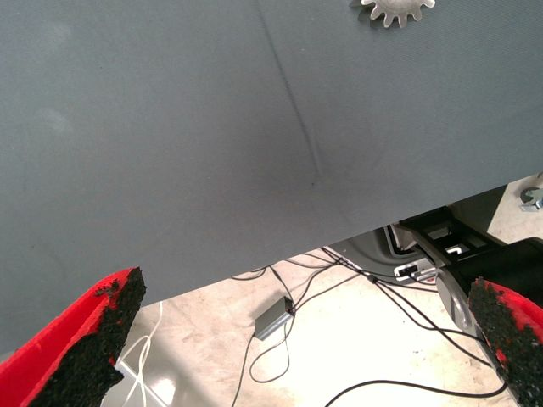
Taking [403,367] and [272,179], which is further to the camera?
[403,367]

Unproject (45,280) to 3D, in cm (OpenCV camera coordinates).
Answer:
(-22.5, 7.0, 31.8)

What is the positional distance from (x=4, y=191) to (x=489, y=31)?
1.298 feet

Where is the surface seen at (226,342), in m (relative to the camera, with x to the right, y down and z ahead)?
(-0.258, 0.684, 1.671)

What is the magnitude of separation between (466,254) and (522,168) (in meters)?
0.38

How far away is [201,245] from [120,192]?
0.08 metres

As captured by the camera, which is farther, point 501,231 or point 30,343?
point 501,231

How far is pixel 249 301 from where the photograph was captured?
154.3 cm

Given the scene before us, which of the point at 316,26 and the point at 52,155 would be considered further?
the point at 52,155

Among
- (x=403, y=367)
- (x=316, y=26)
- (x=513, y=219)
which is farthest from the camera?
(x=403, y=367)

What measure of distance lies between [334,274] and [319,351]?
0.52 meters

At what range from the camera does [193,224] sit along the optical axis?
0.30 m

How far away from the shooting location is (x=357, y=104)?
0.25 m

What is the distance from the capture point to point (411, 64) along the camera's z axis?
0.24 metres

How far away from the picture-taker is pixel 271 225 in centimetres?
30.2

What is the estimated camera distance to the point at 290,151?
0.880 ft

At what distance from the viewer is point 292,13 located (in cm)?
22.0

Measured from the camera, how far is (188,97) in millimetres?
243

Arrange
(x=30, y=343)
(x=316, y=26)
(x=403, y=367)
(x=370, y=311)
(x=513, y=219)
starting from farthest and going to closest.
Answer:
(x=403, y=367), (x=370, y=311), (x=513, y=219), (x=316, y=26), (x=30, y=343)

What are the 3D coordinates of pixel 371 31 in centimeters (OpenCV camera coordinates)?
(6.5, -12.2, 22.8)

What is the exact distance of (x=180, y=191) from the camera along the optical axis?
0.28m

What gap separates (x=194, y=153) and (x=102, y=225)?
11.1 centimetres

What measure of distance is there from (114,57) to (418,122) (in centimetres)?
23.1
